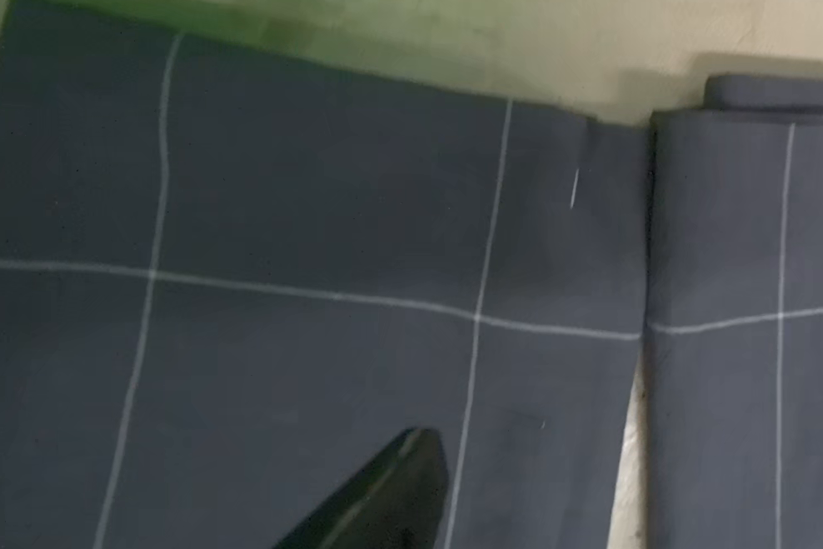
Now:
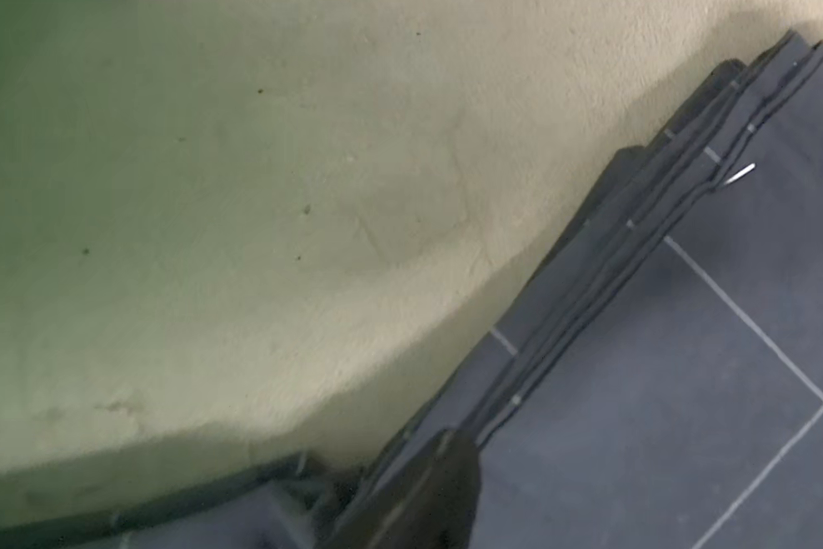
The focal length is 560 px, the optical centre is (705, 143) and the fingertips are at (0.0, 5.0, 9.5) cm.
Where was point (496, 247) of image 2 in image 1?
[761, 31]
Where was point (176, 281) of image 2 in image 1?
out of view
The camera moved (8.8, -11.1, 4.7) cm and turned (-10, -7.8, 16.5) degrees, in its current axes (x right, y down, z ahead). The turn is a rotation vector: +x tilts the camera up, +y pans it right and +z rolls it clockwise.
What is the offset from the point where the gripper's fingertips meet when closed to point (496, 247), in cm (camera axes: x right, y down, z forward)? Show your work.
In image 1: (761, 31)
Lens distortion: small
Corrected for the turn = (761, 31) rotated by (10, 7.8, -16.5) degrees = (792, -101)
Parallax in y = -101 - 247 = -348 px
Pixels from centre = -101 - 143 = -244 px
Depth = (focal length * move down - pixels from centre * move ahead) / parallax = (560 * (-11.1) - (-244) * 4.7) / (-348) = (-6216 - (-1146.8)) / (-348) = -5069.2 / (-348) = 14.6 cm
Right of the camera = (x - centre x) * depth / focal length = (496 - 705) * 14.6 / 560 = -5.4 cm
Down from the camera = (y - centre y) * depth / focal length = (247 - 143) * 14.6 / 560 = 2.7 cm
From the fingertips = (right, down, depth) - fingertips = (-5.4, 2.7, 14.6) - (0.0, 5.0, 9.5) = (-5.4, -2.3, 5.1) cm
Is that point where the fingertips would close? no
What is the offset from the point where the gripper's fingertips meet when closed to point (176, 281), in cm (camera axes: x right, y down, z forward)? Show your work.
In image 1: out of view, so can't triangulate
Depth: about 14.2 cm
Right of the camera: about -13.4 cm
Down from the camera: about 3.3 cm
From the fingertips = (right, down, depth) - fingertips = (-13.4, 3.3, 14.2) - (0.0, 5.0, 9.5) = (-13.4, -1.7, 4.7) cm
Is that point where the fingertips would close? no
